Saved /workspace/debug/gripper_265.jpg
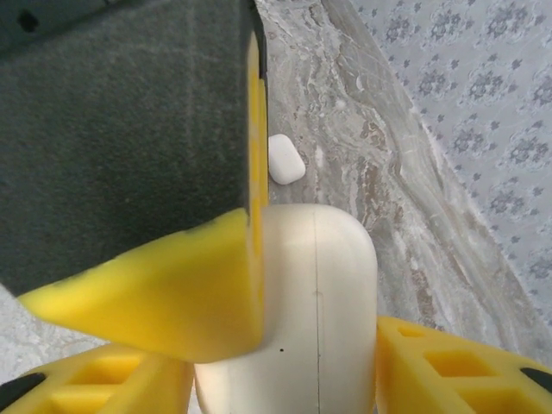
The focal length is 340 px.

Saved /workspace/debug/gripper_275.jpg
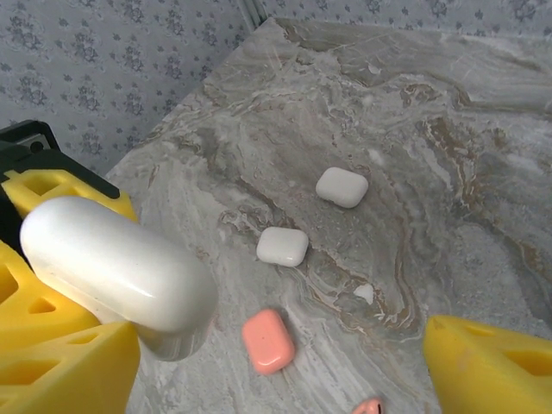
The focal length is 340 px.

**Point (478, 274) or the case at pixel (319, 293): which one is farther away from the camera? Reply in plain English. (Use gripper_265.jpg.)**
The farther one is point (478, 274).

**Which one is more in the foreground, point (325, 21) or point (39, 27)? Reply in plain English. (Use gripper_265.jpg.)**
It looks like point (39, 27) is nearer.

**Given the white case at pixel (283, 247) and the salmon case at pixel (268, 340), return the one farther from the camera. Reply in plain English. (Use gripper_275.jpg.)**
The white case is the more distant one.

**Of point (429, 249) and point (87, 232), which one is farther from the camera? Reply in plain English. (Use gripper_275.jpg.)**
Point (429, 249) lies farther out.

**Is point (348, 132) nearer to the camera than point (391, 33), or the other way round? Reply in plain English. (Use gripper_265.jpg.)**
Point (348, 132) is closer to the camera.

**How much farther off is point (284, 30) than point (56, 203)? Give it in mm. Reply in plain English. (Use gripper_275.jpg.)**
Something like 604 millimetres.

